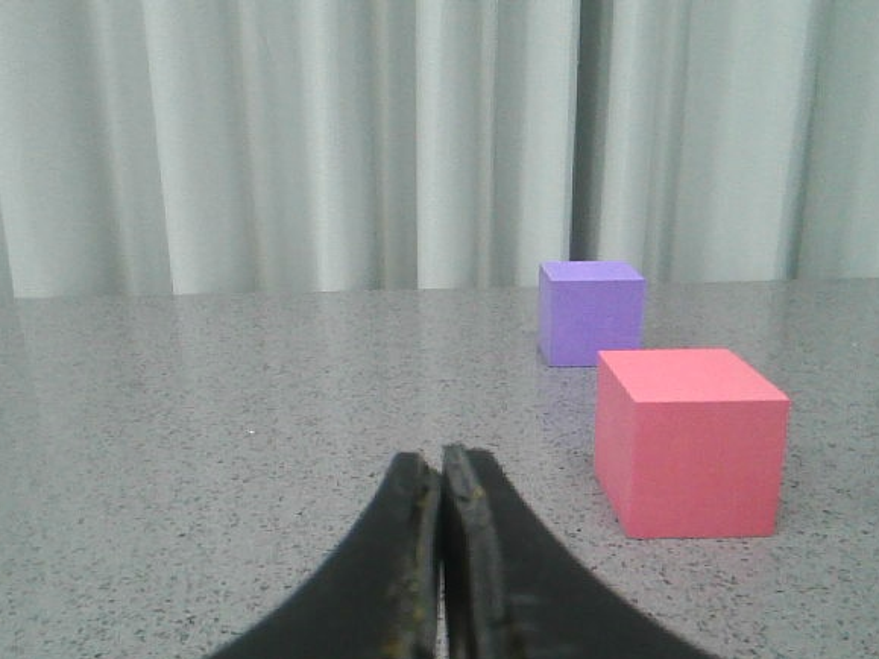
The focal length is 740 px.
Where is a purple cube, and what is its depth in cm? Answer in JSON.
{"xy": [591, 299], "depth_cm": 48.4}
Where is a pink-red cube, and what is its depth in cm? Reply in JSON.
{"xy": [691, 425], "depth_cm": 28.8}
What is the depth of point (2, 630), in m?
0.26
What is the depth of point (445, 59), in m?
0.65
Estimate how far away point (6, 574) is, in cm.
28.7
